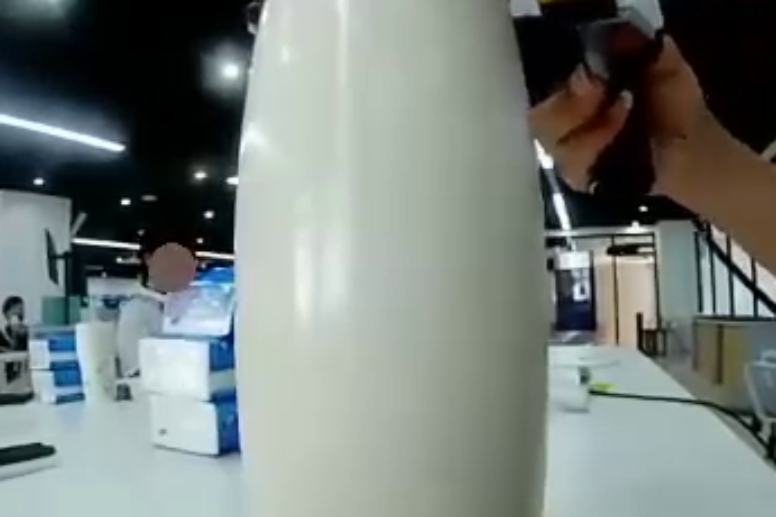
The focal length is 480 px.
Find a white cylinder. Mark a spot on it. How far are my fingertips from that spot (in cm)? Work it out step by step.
Where the fingertips would meet: pixel (409, 500), depth: about 12.4 cm
White cylinder: pixel (390, 214), depth: about 7.1 cm
Forward = object depth - fingertip depth = 7.1 - 12.4 = -5.3 cm
Right of the fingertips: about -0.2 cm
Down from the fingertips: about -6.6 cm
Total distance = sqrt(forward^2 + right^2 + down^2) = sqrt((-5.3)^2 + (-0.2)^2 + (-6.6)^2) = 8.5 cm
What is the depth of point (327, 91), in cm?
7.2
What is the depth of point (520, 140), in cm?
8.2
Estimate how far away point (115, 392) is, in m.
0.723
